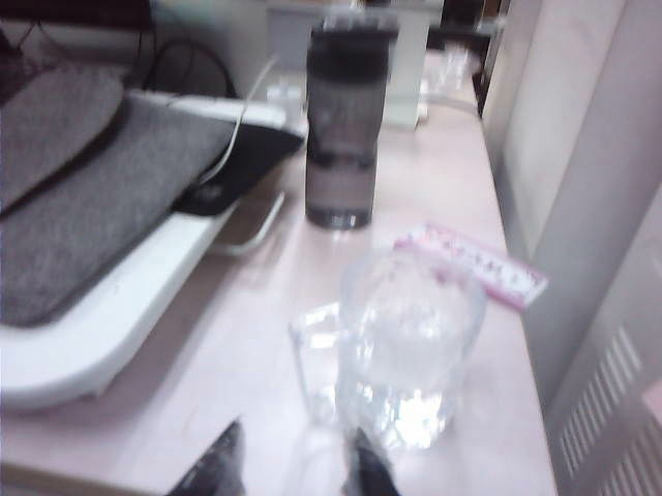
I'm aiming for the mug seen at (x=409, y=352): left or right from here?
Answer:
right
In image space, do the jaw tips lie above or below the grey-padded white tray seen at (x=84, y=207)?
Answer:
below
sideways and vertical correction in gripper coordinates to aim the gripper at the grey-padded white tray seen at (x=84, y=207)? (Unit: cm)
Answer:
left 18.4 centimetres and down 6.4 centimetres
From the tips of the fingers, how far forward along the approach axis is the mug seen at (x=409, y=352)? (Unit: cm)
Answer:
11.4 centimetres
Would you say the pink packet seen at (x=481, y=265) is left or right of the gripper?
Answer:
right
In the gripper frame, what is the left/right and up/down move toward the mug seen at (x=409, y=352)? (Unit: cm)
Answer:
right 4.2 centimetres and down 7.8 centimetres
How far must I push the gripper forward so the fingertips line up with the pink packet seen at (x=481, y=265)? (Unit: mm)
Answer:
305 millimetres
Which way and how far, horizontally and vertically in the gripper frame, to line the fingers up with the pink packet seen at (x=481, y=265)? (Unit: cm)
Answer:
right 13.6 centimetres and down 14.1 centimetres
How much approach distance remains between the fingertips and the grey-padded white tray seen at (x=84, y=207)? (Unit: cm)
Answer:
25.8 centimetres
